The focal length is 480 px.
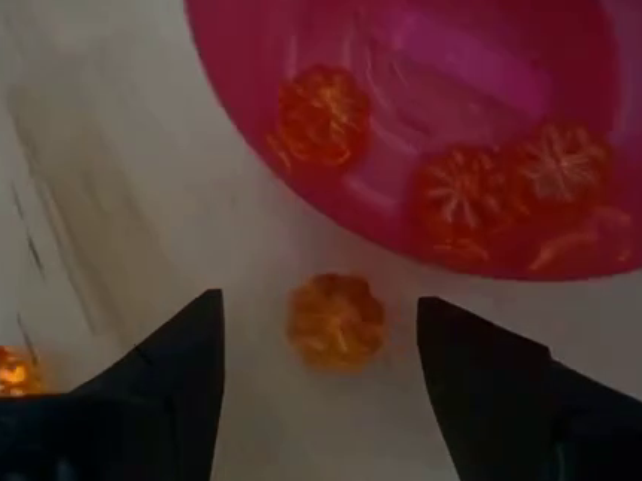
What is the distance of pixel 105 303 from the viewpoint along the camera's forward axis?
12.2 cm

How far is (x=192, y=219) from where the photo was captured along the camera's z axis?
12.5 cm

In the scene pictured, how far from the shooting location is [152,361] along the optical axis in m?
0.073

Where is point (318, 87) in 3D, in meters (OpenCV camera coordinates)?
(-0.001, -0.038, 0.118)

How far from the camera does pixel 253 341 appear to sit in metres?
0.121

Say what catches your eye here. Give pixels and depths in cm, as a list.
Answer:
- wooden table (6, 142): 12.8 cm

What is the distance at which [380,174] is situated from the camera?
120 mm

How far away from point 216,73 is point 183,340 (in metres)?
0.077

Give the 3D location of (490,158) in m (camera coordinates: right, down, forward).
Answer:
(0.041, -0.020, 0.117)

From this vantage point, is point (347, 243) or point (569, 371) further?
point (347, 243)

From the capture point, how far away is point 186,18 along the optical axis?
0.131m

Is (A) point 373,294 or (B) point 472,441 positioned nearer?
(B) point 472,441

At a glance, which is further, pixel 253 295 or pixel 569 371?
pixel 253 295

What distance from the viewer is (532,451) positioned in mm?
62

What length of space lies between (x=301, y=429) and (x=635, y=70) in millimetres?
123

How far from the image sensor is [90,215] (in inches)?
4.93

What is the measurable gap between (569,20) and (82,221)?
0.456 feet

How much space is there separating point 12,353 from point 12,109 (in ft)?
0.217
